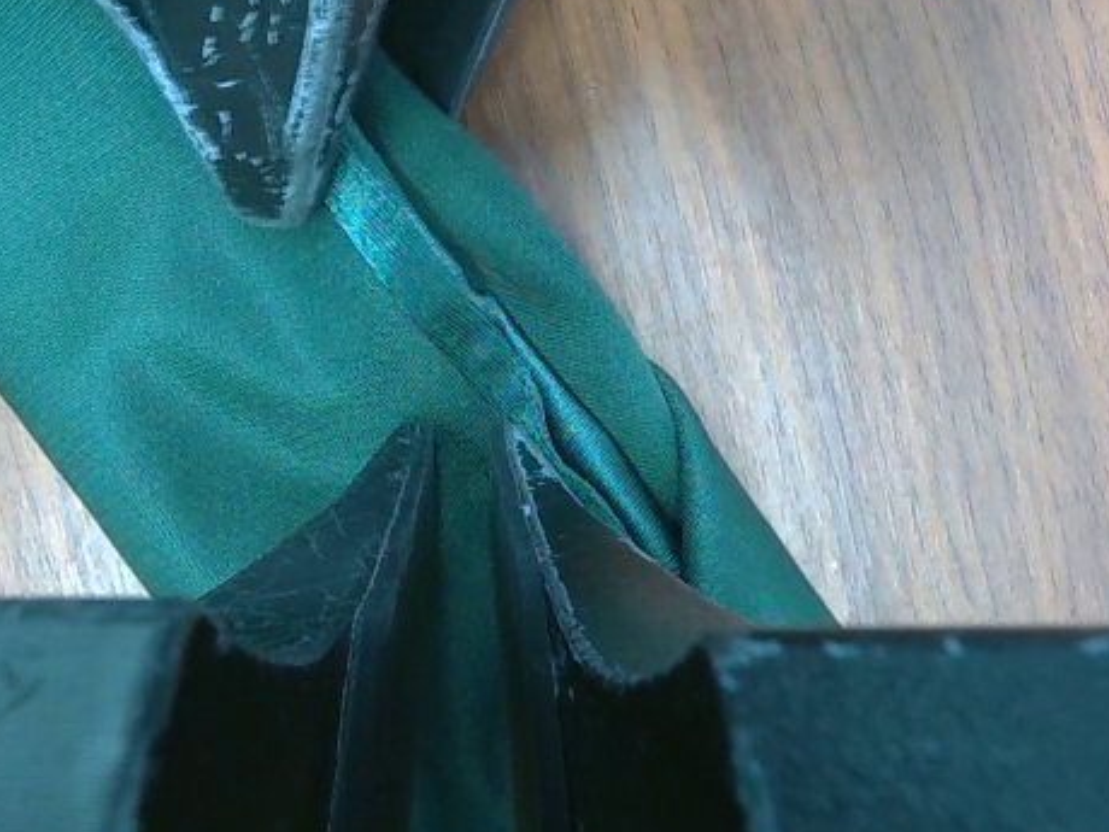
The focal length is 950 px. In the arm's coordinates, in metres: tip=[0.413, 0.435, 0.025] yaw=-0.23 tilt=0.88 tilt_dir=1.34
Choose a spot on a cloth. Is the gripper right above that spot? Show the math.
Cloth: pixel (210, 365)
Where the gripper would land: (458, 445)
Error right in the picture ~ -0.038 m
Error up in the picture ~ 0.014 m
Picture right, in the arm's axes = (cos(yaw), sin(yaw)) = (cos(-0.23), sin(-0.23)) = (0.974, -0.228)
Picture up, in the arm's axes = (-sin(yaw), cos(yaw)) = (0.228, 0.974)
Move = error right * picture right + error up * picture up = -0.038 * (0.974, -0.228) + 0.014 * (0.228, 0.974) = (-0.034, 0.022) m
Goal = tip + move = (0.413, 0.435) + (-0.034, 0.022) = (0.379, 0.457) m
Length of the move = sqrt((-0.034)**2 + 0.022**2) = 0.040 m
Lined up (within 0.02 m)? 0.040 >= 0.02, so no
